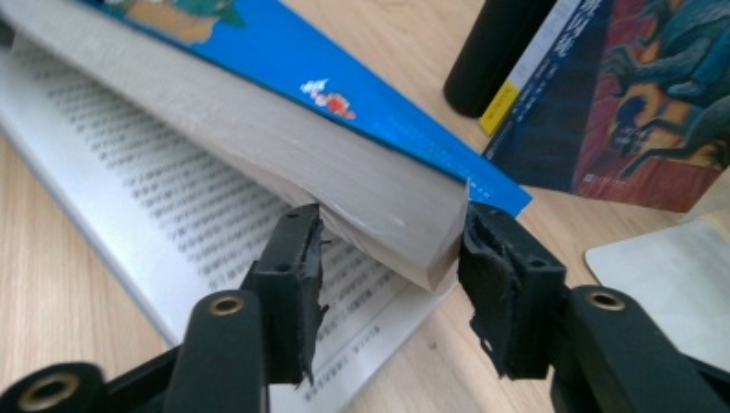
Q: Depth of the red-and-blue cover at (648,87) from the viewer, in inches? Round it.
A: Around 8 in.
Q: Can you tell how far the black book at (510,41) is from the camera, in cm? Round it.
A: The black book at (510,41) sits about 24 cm away.
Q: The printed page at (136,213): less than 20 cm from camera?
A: yes
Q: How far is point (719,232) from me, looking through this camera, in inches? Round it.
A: I'd estimate 11 in.
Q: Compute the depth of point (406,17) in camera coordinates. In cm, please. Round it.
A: 36 cm, roughly.
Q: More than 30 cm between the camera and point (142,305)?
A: no
